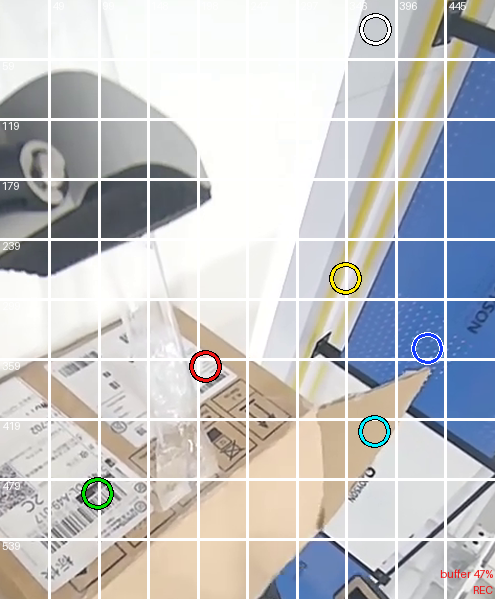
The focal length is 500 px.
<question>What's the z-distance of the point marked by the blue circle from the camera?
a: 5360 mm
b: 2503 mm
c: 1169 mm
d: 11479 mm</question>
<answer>b</answer>
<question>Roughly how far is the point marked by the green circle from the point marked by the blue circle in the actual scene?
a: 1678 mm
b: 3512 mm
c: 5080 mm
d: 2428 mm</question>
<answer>d</answer>
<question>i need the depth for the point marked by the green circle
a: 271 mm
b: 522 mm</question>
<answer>a</answer>
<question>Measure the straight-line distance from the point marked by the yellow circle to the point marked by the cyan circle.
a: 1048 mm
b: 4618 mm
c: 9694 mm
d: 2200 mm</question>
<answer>d</answer>
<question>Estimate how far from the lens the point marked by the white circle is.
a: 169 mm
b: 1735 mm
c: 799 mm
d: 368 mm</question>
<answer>b</answer>
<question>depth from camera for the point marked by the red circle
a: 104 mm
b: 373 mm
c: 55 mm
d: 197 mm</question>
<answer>b</answer>
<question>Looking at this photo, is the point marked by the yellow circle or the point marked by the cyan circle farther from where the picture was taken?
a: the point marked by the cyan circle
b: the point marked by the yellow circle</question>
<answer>b</answer>
